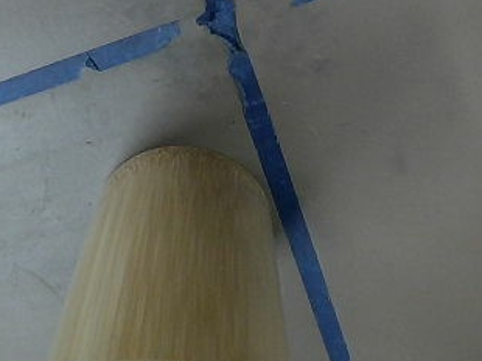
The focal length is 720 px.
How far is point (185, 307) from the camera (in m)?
0.225
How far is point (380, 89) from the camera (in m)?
0.293
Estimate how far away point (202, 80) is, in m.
0.299
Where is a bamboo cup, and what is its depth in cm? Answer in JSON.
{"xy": [176, 283], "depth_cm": 23.4}
